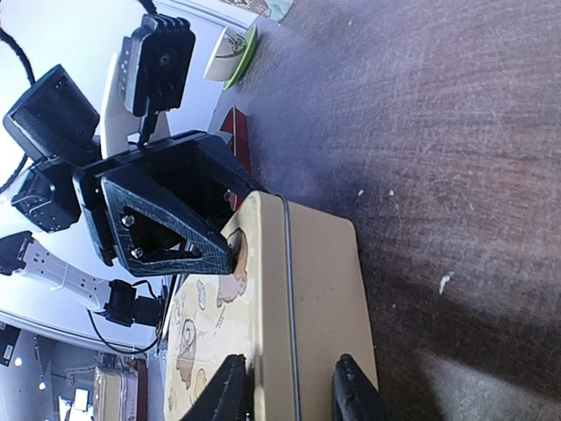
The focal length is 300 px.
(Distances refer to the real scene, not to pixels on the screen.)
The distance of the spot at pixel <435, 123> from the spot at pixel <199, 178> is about 14.2 centimeters.
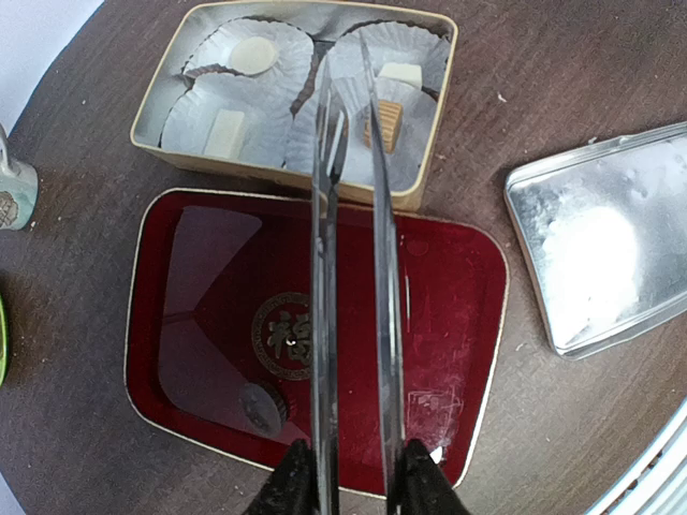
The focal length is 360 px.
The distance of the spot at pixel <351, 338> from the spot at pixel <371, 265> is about 4.5 centimeters.
